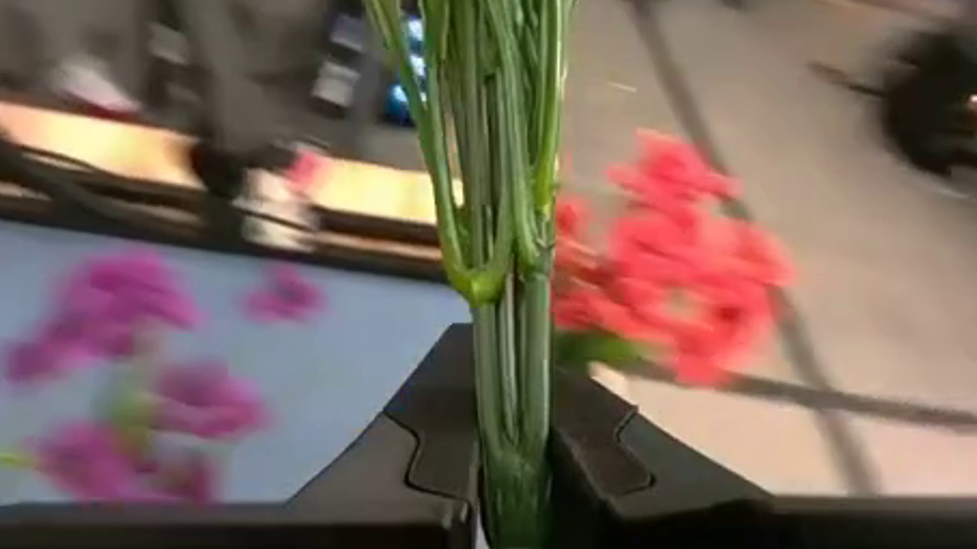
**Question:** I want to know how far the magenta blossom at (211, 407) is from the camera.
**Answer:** The magenta blossom at (211, 407) sits about 57.8 centimeters away.

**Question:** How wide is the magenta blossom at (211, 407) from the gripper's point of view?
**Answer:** Probably around 8.3 centimeters.

